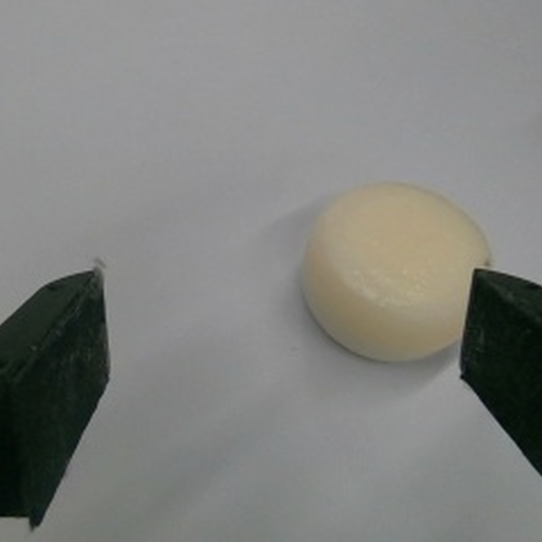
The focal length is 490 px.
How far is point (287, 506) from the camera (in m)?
0.152
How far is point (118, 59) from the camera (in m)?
0.282
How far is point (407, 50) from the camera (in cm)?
30.8
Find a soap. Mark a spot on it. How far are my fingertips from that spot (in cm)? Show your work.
Where the fingertips would meet: pixel (276, 303), depth ≈ 11.4 cm
Soap: pixel (394, 269), depth ≈ 16.4 cm
Ahead = object depth − fingertip depth = 16.4 − 11.4 = 5.0 cm
Right of the fingertips ≈ 4.4 cm
Down from the fingertips ≈ -0.8 cm
Total distance = √(ahead² + right² + down²) = √(5.0² + 4.4² + (-0.8)²) = 6.7 cm
